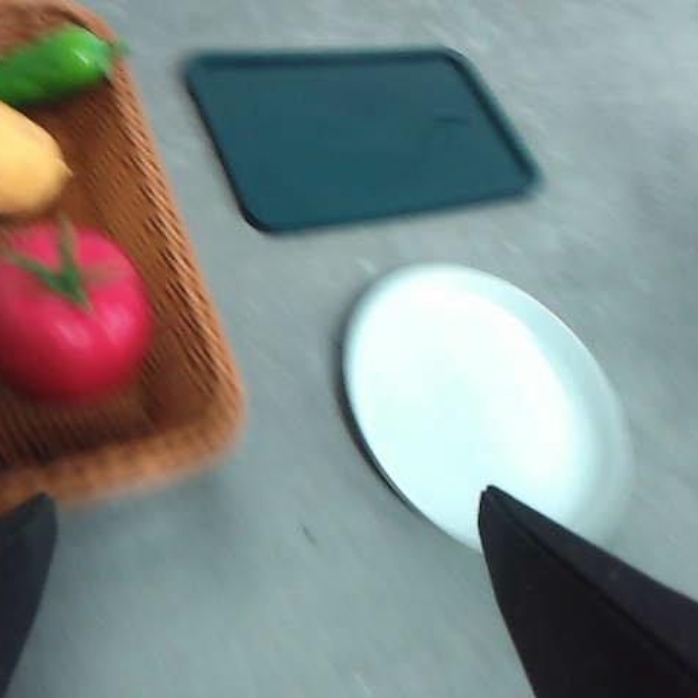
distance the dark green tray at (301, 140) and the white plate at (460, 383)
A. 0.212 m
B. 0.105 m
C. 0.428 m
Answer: A.
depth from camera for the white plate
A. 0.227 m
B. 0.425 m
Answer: B.
